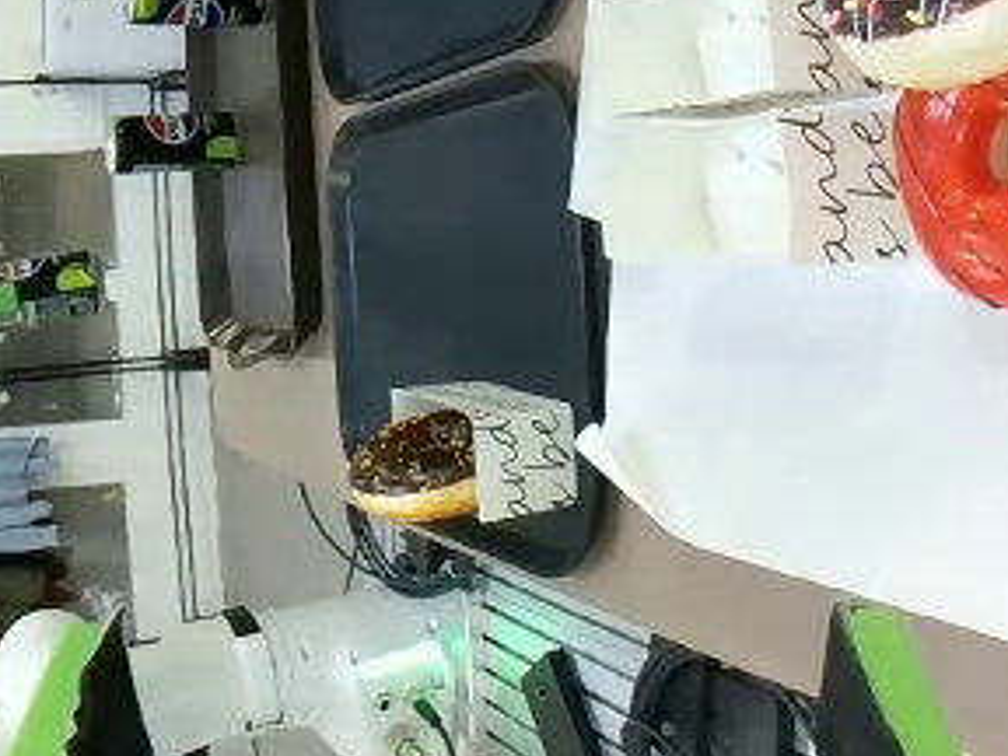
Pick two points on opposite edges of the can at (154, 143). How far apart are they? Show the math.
Physical span ≈ 11.5 cm
Edges: (109, 146), (238, 140)
Apparent span = sqrt((238 - 109)^2 + (146 - 140)^2) = 129 px
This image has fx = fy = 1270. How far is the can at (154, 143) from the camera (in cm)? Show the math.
Depth = focal length * physical span / apparent span = 1270 * 11.5 / 129 = 113.2 cm
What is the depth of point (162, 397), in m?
4.80
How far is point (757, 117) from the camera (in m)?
0.44
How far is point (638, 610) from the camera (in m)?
0.59
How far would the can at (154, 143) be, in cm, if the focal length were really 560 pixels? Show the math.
Depth = focal length * physical span / apparent span = 560 * 11.5 / 129 = 49.9 cm
